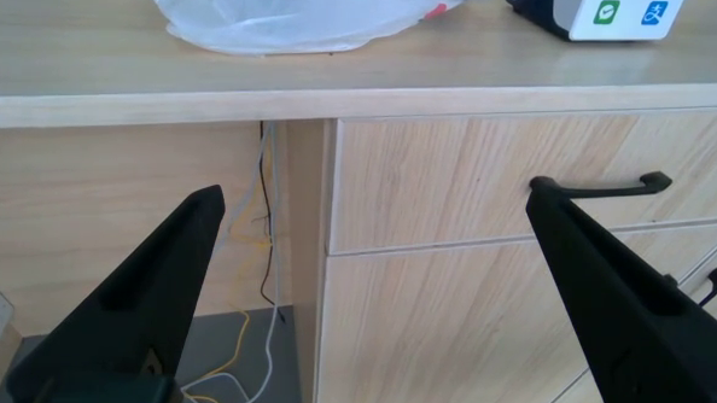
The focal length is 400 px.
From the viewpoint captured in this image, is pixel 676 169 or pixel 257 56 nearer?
pixel 257 56

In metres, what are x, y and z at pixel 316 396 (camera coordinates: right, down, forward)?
(-0.061, 0.286, 0.564)

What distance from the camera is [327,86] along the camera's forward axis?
255mm

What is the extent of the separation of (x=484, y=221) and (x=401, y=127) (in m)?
0.138

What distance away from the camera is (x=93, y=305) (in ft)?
0.249

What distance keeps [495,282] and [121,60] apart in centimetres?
39.9

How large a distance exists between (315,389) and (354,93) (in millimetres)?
451

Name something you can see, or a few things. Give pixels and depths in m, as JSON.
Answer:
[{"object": "bag", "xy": [290, 13], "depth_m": 0.274}]

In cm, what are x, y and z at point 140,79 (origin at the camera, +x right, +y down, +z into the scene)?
(-13.7, -7.7, 24.5)

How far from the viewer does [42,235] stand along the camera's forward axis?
861mm

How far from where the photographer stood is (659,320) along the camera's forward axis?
0.078 m

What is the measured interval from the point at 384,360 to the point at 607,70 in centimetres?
40.6

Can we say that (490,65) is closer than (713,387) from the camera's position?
No

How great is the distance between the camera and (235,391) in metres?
1.008

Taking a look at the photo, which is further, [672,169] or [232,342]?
[232,342]

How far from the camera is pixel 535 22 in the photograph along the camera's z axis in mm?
363

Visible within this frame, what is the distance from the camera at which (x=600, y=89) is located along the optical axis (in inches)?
11.23

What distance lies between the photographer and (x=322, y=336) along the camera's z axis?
1.466 feet
